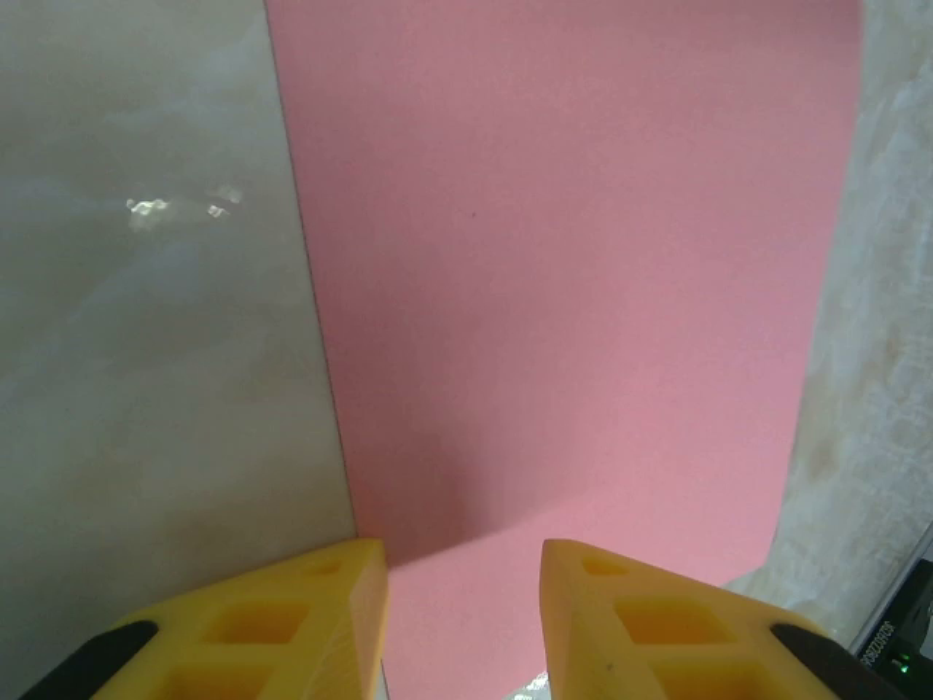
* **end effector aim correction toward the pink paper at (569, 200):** Right 1.9 cm, up 5.2 cm.
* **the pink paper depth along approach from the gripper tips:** 3.6 cm.
